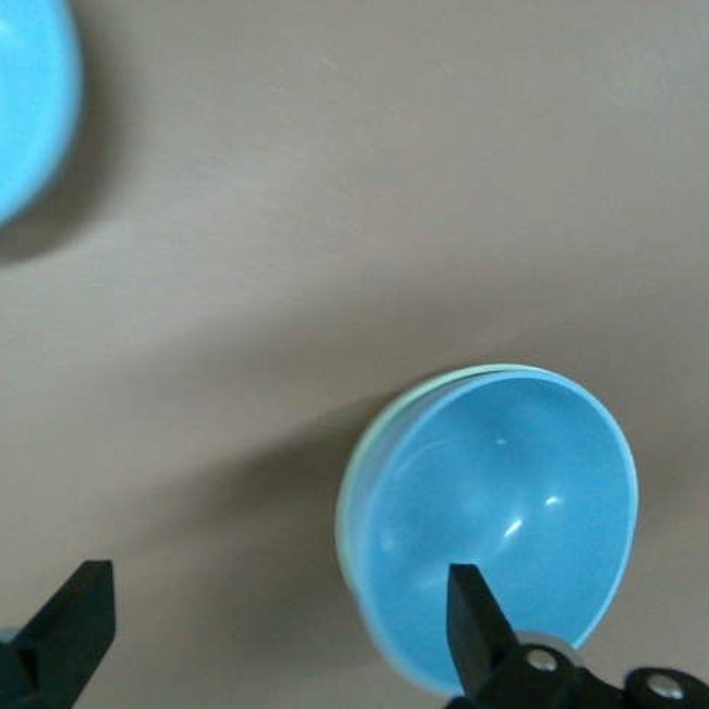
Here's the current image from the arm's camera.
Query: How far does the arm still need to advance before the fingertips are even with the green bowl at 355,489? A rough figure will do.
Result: 94 mm.
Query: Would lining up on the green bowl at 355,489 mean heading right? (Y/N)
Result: Y.
